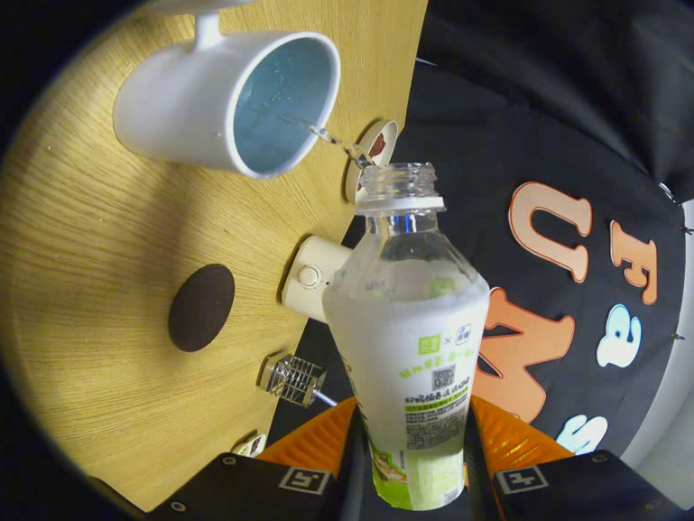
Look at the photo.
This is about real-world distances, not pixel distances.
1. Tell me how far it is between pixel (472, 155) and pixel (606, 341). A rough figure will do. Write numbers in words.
eighty centimetres
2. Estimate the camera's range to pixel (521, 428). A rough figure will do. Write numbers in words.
eight centimetres
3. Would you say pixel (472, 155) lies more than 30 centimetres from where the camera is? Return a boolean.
true
